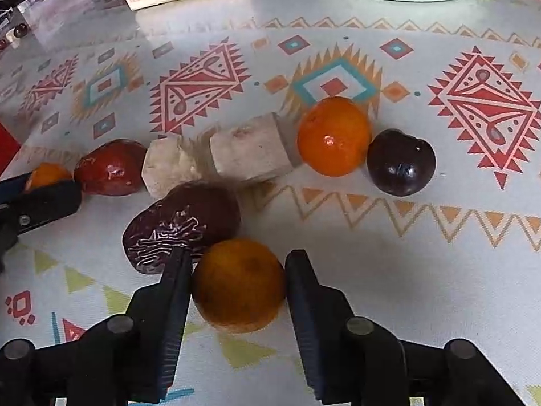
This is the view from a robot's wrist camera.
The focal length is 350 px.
Prompt: Suppose the left side of the image were blacked out. Would the dark fruit near [400, 161] be hidden?
Response: No

Prompt: Does the left side of the frame lie nearer to the dark fruit near [400, 161] than the right side does?
Response: No

